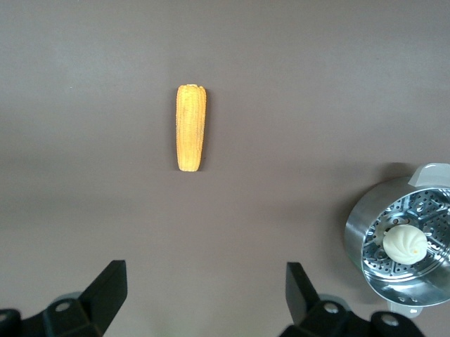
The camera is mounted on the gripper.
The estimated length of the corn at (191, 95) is 152 millimetres.
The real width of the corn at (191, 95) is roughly 48 millimetres.
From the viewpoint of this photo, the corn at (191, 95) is 460 millimetres away.
